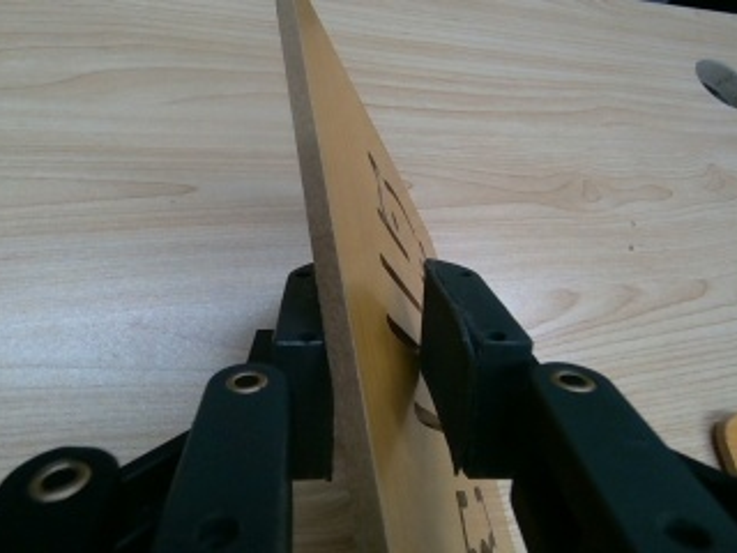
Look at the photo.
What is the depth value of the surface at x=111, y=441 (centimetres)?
Somewhere near 15.0 cm.
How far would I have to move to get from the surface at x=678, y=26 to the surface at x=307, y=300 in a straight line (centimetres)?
It's about 43.6 cm.
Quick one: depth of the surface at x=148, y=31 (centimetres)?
The depth is 23.1 cm.
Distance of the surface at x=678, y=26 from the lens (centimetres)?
Close to 39.5 cm.
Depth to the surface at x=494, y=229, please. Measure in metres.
Close to 0.241 m.
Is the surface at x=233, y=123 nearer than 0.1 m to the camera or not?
No.
